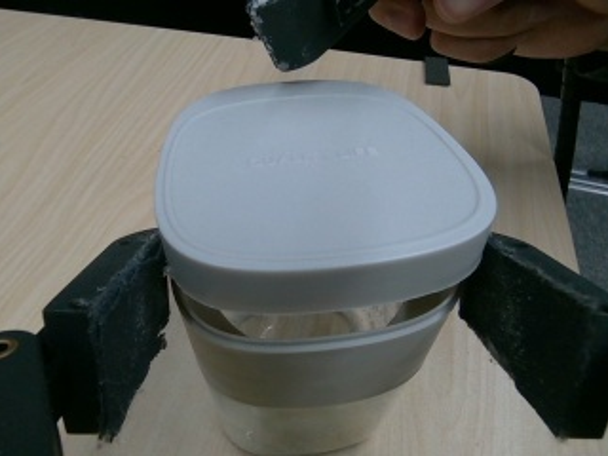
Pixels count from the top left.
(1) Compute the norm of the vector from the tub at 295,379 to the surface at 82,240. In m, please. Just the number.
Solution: 0.20
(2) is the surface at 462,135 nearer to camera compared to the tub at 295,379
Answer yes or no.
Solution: No
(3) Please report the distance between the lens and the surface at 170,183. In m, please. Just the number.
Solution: 0.08
